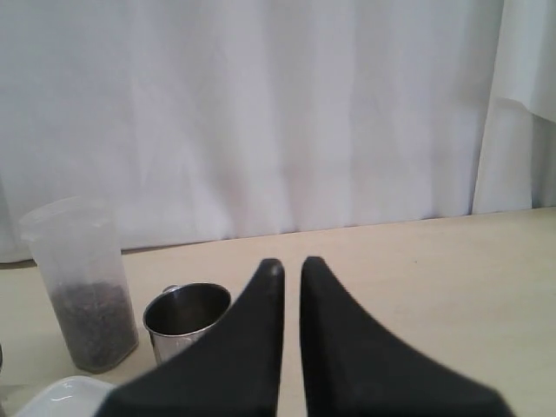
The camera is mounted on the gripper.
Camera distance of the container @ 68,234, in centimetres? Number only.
40.4

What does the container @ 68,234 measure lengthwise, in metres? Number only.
0.183

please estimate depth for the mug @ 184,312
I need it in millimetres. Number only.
447

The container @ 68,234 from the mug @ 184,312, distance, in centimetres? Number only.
13.8

